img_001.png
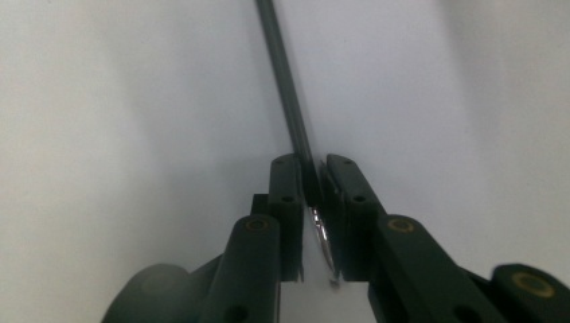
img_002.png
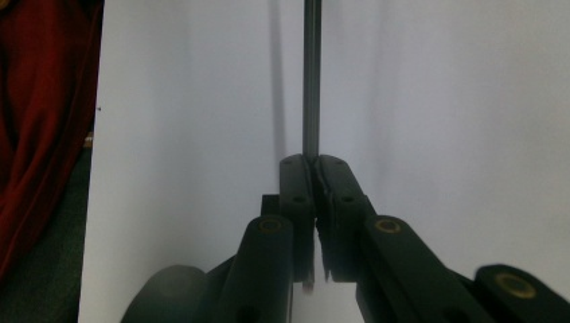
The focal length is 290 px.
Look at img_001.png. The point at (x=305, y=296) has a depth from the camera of 4.6 in.
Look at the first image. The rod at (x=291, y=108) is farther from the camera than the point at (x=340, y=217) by 1.2 in.
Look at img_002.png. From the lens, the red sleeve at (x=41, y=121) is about 7.7 in away.
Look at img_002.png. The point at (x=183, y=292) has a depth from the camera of 2.1 in.
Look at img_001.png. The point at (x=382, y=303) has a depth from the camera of 2.5 in.
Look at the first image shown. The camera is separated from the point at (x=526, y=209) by 4.3 in.
